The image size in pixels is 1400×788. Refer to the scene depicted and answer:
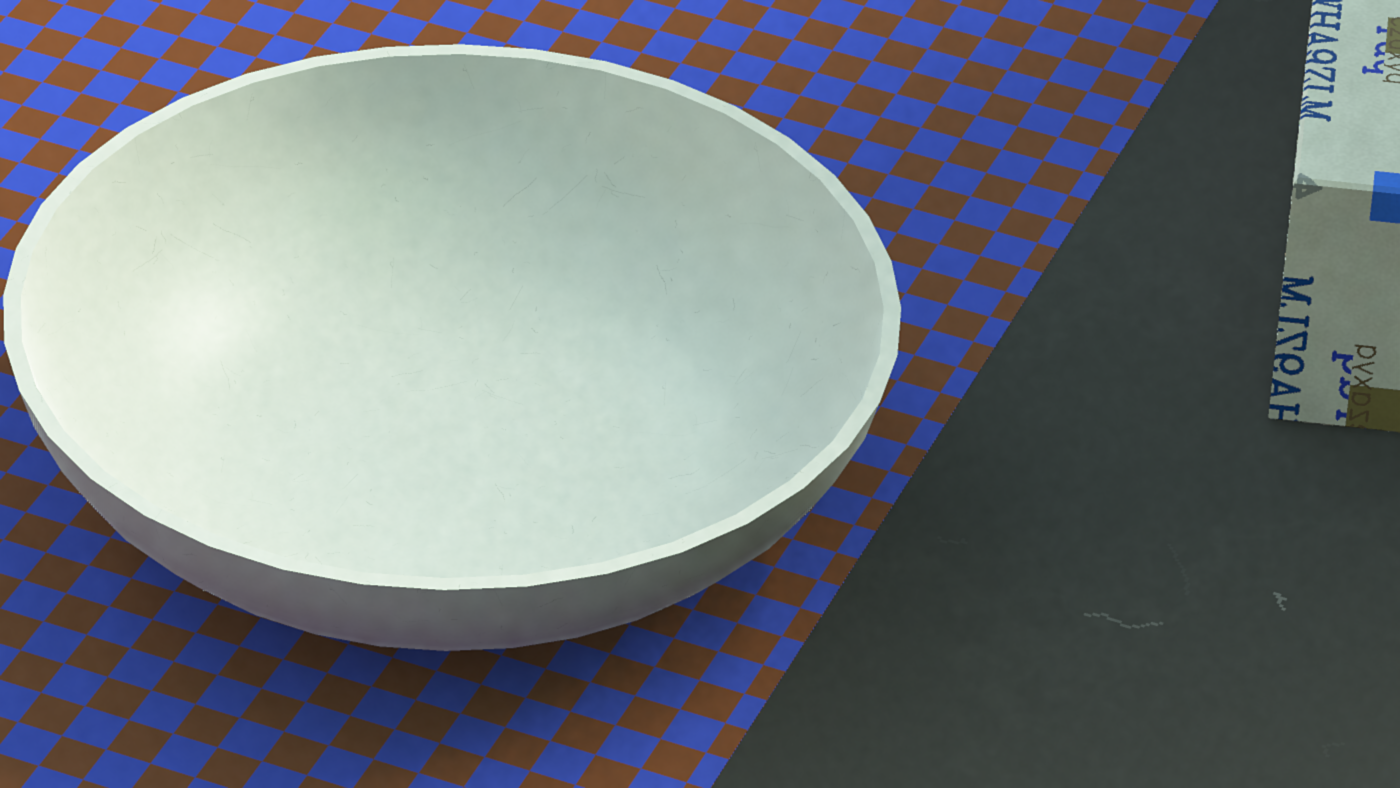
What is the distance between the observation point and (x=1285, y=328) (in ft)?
3.646

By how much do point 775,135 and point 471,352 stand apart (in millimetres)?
68

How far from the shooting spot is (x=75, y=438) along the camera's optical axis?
1072 mm

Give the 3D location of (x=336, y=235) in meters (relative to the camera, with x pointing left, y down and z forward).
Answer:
(0.066, -0.029, 1.135)

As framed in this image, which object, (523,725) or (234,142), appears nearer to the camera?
(523,725)

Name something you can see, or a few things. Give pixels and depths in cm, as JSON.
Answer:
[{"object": "bowl", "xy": [451, 341], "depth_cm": 112.9}]

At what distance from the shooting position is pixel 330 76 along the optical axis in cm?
113.3

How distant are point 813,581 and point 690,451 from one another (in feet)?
0.121

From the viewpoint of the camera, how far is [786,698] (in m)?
1.061

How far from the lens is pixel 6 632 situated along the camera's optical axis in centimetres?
106.8

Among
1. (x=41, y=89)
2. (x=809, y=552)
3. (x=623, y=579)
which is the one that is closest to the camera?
(x=623, y=579)

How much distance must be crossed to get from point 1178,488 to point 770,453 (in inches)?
2.95

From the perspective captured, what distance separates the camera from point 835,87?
3.945 feet

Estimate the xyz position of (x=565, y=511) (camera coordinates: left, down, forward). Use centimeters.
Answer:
(2.4, 2.1, 109.2)

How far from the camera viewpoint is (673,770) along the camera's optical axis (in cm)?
104.5

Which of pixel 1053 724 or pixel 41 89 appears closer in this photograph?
pixel 1053 724

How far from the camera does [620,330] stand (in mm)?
1128

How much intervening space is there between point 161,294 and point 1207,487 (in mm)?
190
